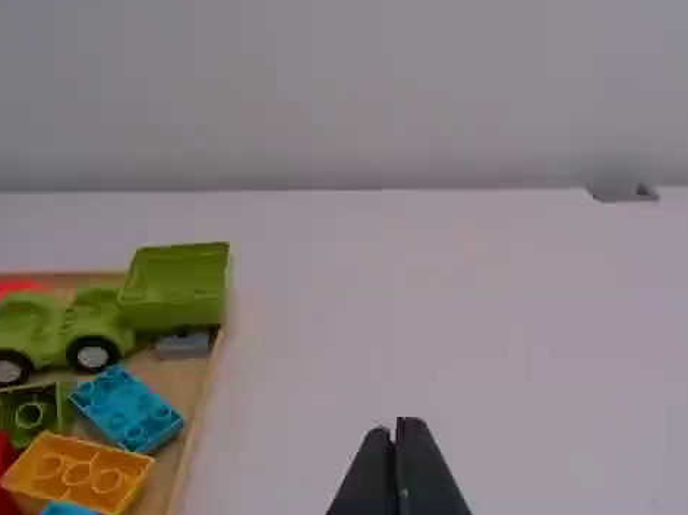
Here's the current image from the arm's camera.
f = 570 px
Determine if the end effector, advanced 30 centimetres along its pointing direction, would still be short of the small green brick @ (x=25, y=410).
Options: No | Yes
No
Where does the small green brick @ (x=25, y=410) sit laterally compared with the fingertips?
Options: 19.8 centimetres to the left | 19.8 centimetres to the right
19.8 centimetres to the left
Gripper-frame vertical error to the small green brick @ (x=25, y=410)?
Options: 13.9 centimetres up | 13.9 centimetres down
13.9 centimetres down
